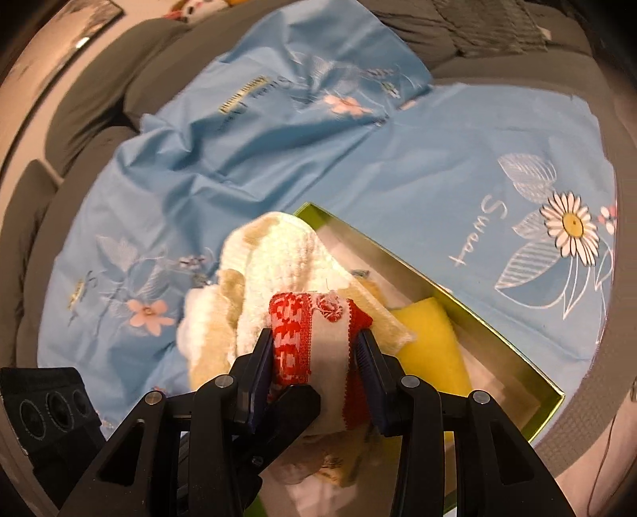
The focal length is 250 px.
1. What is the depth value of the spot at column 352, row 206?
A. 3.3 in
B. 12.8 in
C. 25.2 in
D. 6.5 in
B
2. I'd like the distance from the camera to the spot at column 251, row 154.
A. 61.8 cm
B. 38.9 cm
B
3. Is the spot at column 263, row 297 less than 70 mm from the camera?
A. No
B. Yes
A
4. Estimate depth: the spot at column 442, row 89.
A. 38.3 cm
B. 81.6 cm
A
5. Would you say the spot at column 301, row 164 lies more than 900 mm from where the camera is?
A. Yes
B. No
B
